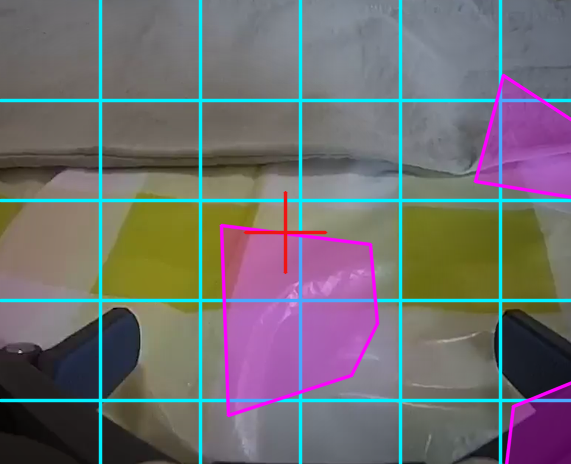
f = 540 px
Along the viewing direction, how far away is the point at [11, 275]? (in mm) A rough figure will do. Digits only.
205
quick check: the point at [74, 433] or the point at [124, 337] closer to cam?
point at [74, 433]
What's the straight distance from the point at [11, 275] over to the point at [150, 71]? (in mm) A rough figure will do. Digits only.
149
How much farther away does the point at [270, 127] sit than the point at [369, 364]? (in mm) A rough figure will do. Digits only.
91
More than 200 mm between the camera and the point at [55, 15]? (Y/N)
Y
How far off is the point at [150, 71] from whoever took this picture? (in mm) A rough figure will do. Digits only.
300
